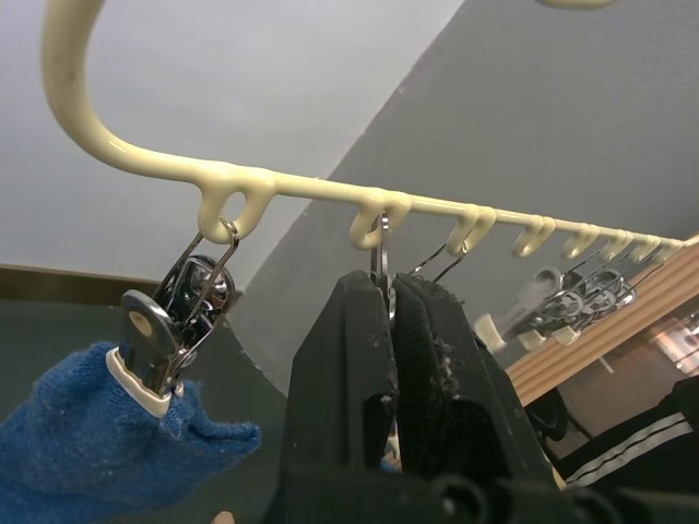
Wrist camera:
Given the surface at x=464, y=341 and the surface at x=635, y=68, return the one farther from the camera.
The surface at x=635, y=68
Distance, the surface at x=464, y=341 to the surface at x=635, y=68?
Approximately 69.7 centimeters
Measure the straight-line distance from the surface at x=431, y=364 to the surface at x=482, y=372.
Approximately 0.8 centimeters
Tell me how far into the scene the surface at x=205, y=179 sits, measured from the camera.
Approximately 9.4 centimeters
